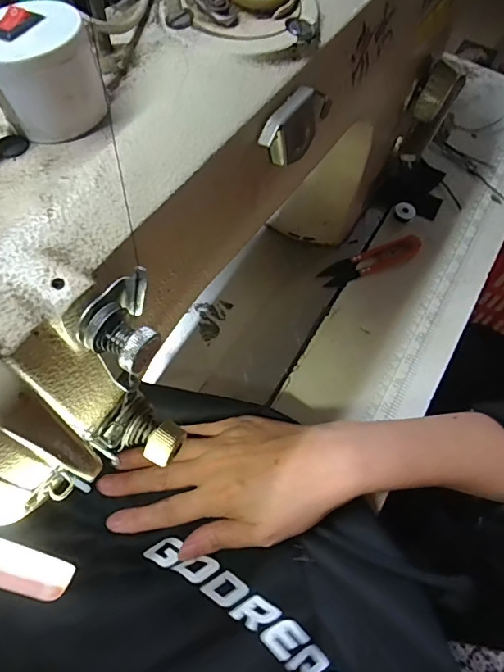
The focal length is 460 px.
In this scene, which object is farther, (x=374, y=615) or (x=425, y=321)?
(x=425, y=321)

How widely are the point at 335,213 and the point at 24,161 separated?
30.1cm

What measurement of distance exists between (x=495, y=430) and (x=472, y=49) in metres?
1.84

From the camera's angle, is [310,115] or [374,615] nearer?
[310,115]

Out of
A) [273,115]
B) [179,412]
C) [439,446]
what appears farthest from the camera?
[179,412]

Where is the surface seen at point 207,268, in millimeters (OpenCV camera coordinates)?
(-19, -29, 201)

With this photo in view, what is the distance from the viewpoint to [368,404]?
37.9 centimetres

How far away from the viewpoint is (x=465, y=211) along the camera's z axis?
0.48 metres

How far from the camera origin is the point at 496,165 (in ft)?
1.65

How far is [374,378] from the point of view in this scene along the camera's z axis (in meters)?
0.39

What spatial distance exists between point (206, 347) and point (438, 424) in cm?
18.6

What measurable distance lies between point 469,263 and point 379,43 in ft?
0.84

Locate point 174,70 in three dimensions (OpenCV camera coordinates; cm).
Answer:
(-3.0, -10.2, 17.9)

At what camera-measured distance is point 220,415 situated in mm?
337

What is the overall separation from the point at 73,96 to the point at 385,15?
0.598 ft

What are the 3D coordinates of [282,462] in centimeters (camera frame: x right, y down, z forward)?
(1.9, 8.1, 29.7)

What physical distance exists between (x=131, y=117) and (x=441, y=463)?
10.37 inches

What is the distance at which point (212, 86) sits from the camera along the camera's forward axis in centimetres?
17.9

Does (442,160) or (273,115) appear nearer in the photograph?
(273,115)

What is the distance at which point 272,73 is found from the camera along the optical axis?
19.0 centimetres

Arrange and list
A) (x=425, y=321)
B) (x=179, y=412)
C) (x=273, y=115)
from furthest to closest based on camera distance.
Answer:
(x=425, y=321) > (x=179, y=412) > (x=273, y=115)

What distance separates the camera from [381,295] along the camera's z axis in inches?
16.73

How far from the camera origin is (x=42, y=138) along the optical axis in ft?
0.51
